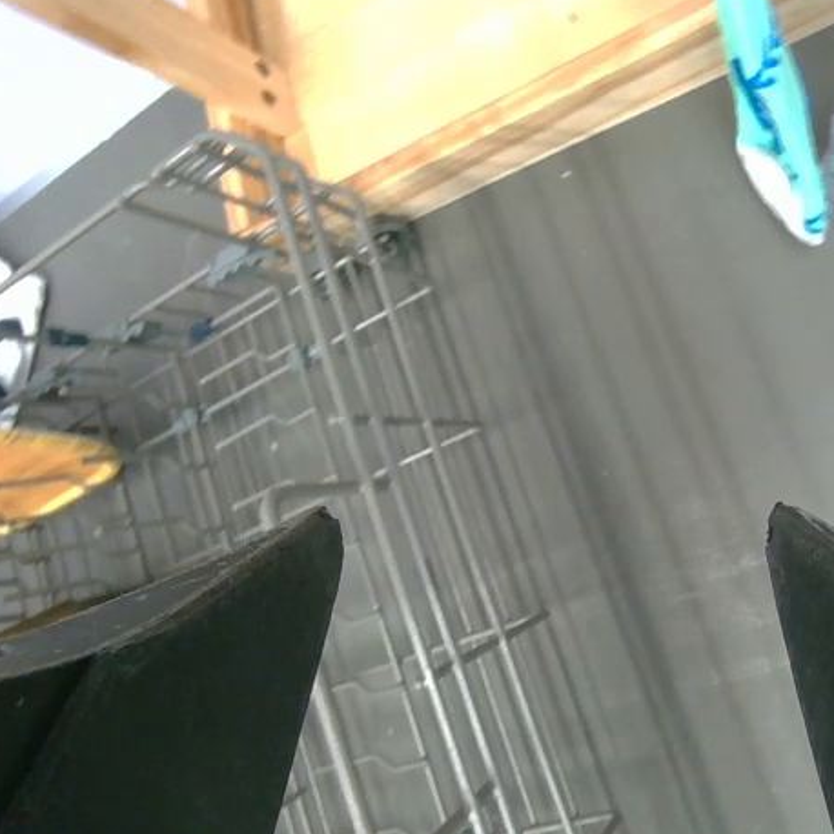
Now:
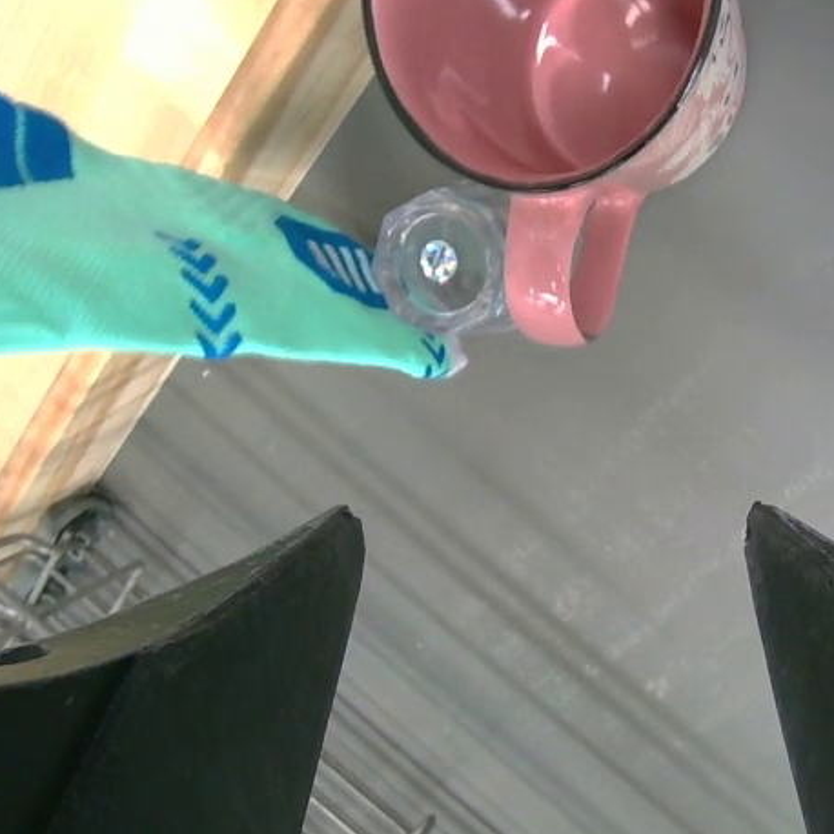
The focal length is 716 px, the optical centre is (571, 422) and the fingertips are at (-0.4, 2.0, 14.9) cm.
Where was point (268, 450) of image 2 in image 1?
[578, 256]
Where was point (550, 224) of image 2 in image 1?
out of view
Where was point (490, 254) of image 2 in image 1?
out of view
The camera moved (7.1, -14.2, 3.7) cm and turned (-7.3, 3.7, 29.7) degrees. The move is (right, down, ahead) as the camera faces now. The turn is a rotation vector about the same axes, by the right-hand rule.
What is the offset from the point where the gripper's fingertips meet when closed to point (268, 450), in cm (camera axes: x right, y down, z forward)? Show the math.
In image 1: (578, 256)
Lens distortion: small
Without the rotation = (578, 256) rotated by (7.3, -3.7, -29.7) degrees = (422, 191)
Disparity in y = 191 - 450 = -259 px
Pixels from centre = 191 - 422 = -231 px
Depth = (focal length × move down - pixels from centre × move ahead) / disparity = (716 × (-14.2) - (-231) × 3.7) / (-259) = (-10167.2 - (-854.7)) / (-259) = -9312.5 / (-259) = 36.0 cm
Right of the camera = (x - centre x) × depth / focal length = (268 - 571) × 36.0 / 716 = -15.2 cm
Down from the camera = (y - centre y) × depth / focal length = (450 - 422) × 36.0 / 716 = 1.4 cm
From the fingertips = (right, down, depth) - fingertips = (-15.2, 1.4, 36.0) - (-0.4, 2.0, 14.9) = (-14.8, -0.6, 21.1) cm
If I closed now, would that point be between the fingertips? no
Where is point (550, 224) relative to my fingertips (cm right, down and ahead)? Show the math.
In image 1: out of view, so can't triangulate
Depth ≈ 18.0 cm
Right of the camera = (x - centre x) × depth / focal length = (550 - 571) × 18.0 / 716 = -0.5 cm
Down from the camera = (y - centre y) × depth / focal length = (224 - 422) × 18.0 / 716 = -5.0 cm
From the fingertips = (right, down, depth) - fingertips = (-0.5, -5.0, 18.0) - (-0.4, 2.0, 14.9) = (-0.1, -7.0, 3.1) cm
If I closed now, would that point be between the fingertips? no
